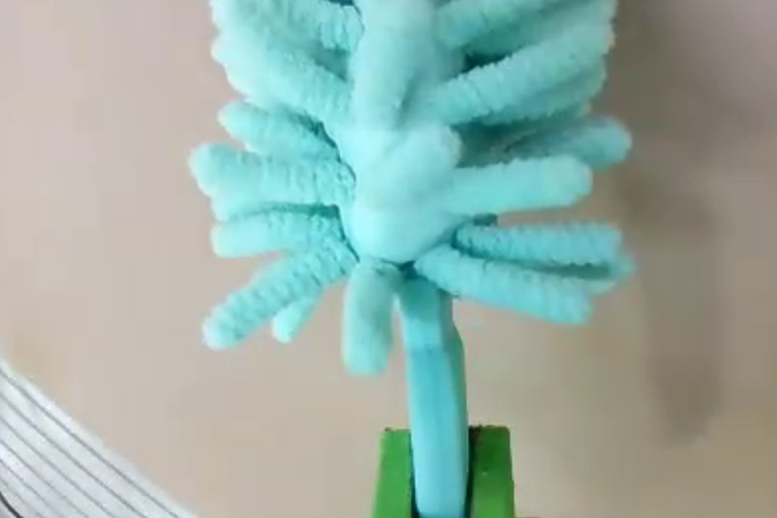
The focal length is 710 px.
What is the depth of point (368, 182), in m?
0.101
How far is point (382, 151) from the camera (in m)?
0.100
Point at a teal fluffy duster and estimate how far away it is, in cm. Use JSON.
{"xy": [412, 2], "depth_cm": 9.4}
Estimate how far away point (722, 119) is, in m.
0.190
